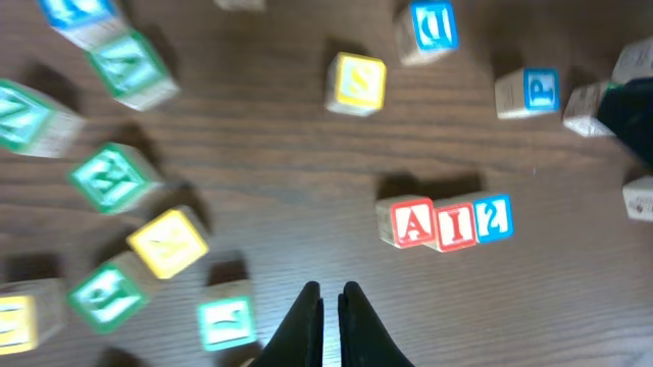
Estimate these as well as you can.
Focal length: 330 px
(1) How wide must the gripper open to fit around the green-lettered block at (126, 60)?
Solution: 3.2 centimetres
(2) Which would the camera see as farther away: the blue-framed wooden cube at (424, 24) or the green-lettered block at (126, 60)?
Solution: the blue-framed wooden cube
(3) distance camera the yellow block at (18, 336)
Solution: 17.2 centimetres
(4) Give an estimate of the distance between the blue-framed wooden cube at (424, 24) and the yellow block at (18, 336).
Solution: 29.5 centimetres
